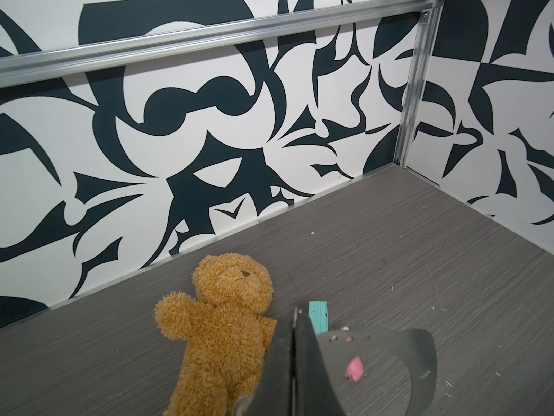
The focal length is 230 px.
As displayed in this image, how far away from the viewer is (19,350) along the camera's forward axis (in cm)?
48.4

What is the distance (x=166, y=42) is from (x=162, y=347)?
49.3 centimetres

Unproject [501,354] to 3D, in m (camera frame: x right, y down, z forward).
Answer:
(0.351, 0.213, 0.347)

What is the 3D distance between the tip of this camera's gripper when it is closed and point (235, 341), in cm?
28.9

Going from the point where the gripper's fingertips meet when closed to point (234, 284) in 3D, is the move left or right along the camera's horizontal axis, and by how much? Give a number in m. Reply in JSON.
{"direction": "left", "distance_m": 0.072}

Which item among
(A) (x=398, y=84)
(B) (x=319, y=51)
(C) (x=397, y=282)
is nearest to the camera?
(C) (x=397, y=282)

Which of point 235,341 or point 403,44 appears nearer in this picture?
point 235,341

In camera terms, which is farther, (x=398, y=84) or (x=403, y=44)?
(x=398, y=84)

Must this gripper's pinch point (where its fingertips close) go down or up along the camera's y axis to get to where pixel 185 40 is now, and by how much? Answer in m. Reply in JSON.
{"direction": "up", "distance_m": 0.314}

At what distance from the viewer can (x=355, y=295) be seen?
45.4 centimetres

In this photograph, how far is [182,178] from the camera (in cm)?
54.4

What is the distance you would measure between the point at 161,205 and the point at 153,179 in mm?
64

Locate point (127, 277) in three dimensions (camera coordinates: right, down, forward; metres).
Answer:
(-0.355, 0.155, 0.590)

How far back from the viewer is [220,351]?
331 millimetres

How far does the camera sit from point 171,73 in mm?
435

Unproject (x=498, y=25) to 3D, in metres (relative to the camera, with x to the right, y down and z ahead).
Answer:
(0.475, -0.365, 0.449)

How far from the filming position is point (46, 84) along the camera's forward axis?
38.2 centimetres

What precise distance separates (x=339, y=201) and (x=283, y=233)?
191 millimetres

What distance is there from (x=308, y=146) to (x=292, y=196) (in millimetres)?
145

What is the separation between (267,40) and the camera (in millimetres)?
465

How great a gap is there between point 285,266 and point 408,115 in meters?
0.586

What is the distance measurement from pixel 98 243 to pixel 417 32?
3.039 feet

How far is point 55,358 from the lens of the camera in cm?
46.0

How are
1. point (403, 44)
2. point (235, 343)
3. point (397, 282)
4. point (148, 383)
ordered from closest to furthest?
point (235, 343), point (148, 383), point (397, 282), point (403, 44)

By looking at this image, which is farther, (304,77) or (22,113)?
(304,77)

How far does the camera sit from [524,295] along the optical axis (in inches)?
15.80

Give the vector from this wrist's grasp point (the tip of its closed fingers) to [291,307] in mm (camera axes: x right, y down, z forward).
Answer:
(25, 132, 362)
